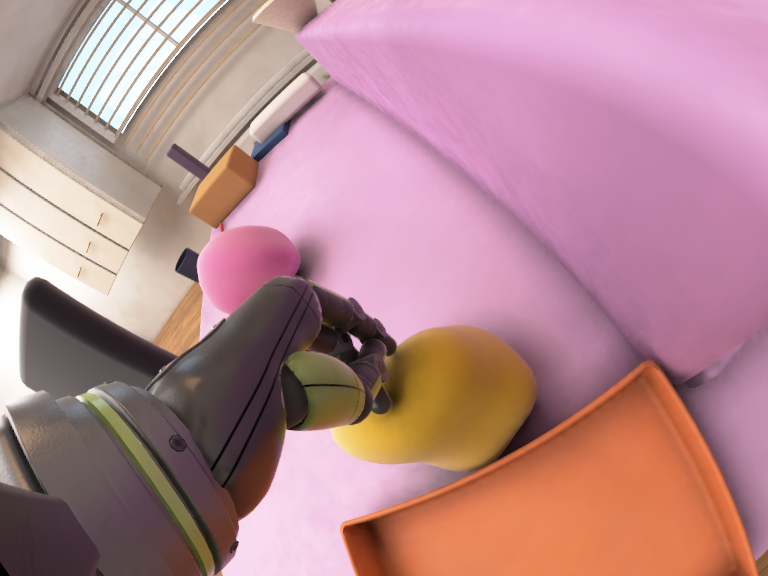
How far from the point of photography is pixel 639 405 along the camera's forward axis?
0.18 meters

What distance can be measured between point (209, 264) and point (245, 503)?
1.353ft

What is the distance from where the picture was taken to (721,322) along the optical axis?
0.250ft

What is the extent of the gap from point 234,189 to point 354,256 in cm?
63.0

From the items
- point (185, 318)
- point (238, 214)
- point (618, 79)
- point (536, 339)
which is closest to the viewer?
point (618, 79)

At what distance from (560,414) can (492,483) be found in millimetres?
81

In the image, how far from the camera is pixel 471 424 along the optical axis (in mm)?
188

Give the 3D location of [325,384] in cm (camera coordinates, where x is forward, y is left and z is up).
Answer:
(9.9, 1.9, -3.1)

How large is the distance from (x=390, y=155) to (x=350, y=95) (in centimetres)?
43.1

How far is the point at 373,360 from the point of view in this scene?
16.3 centimetres

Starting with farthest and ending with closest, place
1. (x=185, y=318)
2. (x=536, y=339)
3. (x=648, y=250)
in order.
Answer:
(x=185, y=318) → (x=536, y=339) → (x=648, y=250)

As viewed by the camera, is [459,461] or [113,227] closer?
[459,461]

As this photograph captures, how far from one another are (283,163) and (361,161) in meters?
0.37

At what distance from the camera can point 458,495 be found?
231 mm

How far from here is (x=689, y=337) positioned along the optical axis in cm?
10.6

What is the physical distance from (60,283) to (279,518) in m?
4.43

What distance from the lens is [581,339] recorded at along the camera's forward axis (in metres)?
0.23

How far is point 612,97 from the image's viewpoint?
0.235 feet

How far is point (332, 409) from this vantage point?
0.331 feet

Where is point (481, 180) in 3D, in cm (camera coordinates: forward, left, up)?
(34.0, -11.3, 12.5)

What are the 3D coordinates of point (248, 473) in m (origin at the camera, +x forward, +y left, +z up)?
(0.063, 0.033, -0.045)

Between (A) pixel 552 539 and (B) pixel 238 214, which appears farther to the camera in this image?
(B) pixel 238 214

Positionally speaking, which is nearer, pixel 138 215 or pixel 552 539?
pixel 552 539
